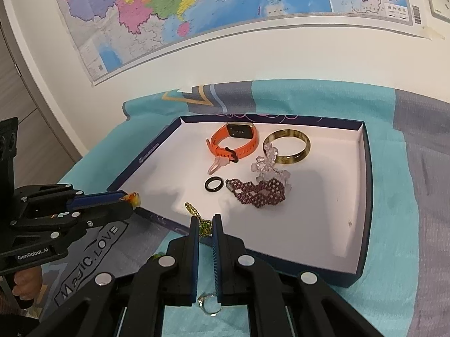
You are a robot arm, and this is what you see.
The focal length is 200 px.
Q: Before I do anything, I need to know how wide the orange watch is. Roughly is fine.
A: 7 cm
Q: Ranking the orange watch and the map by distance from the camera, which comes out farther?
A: the map
